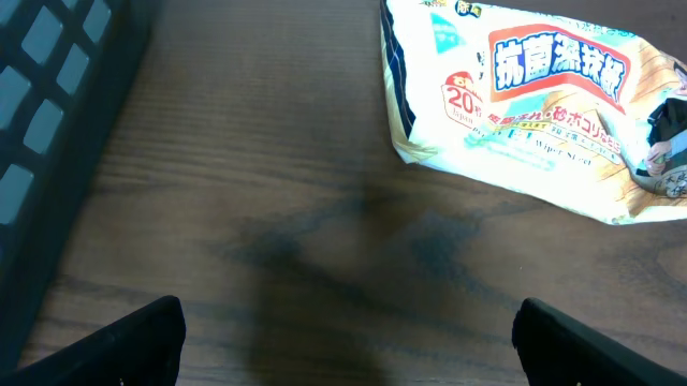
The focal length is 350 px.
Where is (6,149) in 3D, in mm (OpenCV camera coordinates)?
(-152, -20, 155)

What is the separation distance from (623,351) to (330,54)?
0.23m

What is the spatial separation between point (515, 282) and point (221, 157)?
18.1 centimetres

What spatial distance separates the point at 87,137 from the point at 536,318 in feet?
0.79

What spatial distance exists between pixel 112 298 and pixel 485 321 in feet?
0.64

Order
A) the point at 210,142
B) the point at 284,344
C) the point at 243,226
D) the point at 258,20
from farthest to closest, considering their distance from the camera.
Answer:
1. the point at 258,20
2. the point at 210,142
3. the point at 243,226
4. the point at 284,344

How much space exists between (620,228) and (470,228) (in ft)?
0.27

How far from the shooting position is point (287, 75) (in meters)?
0.24

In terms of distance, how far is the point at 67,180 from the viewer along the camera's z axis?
0.19 meters

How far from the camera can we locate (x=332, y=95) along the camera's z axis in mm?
228

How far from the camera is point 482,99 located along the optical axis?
0.17 meters

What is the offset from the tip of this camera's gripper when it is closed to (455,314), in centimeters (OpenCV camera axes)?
(5.7, 2.8, 8.0)

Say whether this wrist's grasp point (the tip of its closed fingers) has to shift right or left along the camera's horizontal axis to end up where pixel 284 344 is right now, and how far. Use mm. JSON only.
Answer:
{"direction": "left", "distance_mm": 29}

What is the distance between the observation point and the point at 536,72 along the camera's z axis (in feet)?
0.58

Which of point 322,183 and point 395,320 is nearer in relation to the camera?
point 395,320

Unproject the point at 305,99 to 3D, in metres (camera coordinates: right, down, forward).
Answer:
(-0.026, -0.062, 0.228)

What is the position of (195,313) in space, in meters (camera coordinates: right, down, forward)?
(-0.077, 0.062, 0.178)

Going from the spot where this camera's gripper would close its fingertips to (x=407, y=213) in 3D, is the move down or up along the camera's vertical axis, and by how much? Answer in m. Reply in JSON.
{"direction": "up", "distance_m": 0.022}

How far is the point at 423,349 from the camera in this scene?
17.0 cm

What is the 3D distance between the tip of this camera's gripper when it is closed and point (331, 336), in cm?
8.7

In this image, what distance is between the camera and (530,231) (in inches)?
7.53

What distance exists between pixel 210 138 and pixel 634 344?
0.837 feet

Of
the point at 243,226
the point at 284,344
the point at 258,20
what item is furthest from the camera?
the point at 258,20

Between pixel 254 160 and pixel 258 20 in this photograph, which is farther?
pixel 258 20

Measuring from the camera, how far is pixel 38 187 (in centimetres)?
17.3

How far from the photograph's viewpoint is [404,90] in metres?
0.17

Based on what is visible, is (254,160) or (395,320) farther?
(254,160)
